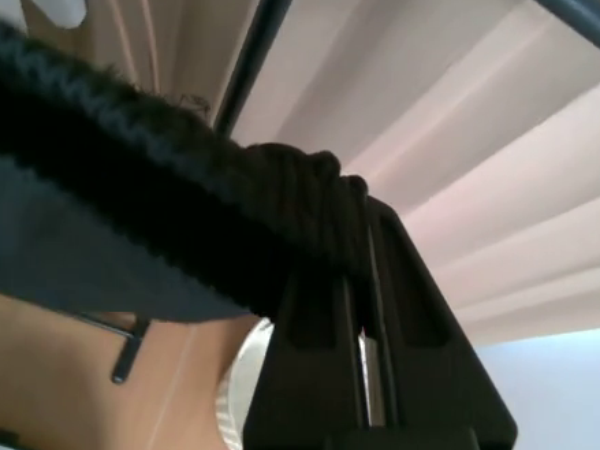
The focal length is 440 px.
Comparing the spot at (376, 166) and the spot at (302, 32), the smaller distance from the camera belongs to the spot at (302, 32).
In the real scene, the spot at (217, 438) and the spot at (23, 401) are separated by 47 cm, point to point.
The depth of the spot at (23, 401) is 103 cm.
